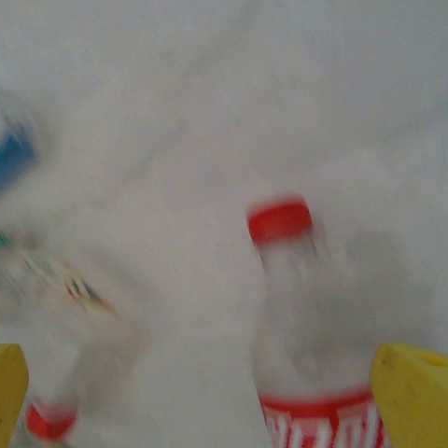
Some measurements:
(1) Could you tell me how far to the left or right the label @ 7,159 is from the fingers?
Solution: From here, 142 mm to the left.
(2) Checking: how far is the label @ 7,159 from my camera right now?
Solution: About 275 mm from the camera.
